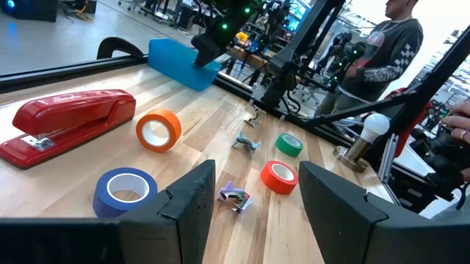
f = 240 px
Between the green tape roll seen at column 289, row 145 and the stapler seen at column 62, row 120, the object deeper in the scene is the green tape roll.
The z-distance from the camera to the orange roll seen at column 158, row 144 is 0.36m.
To fit around the orange roll seen at column 158, row 144, the fingers should spread 0.07m.
For the green tape roll seen at column 289, row 145, the width is 0.06m.
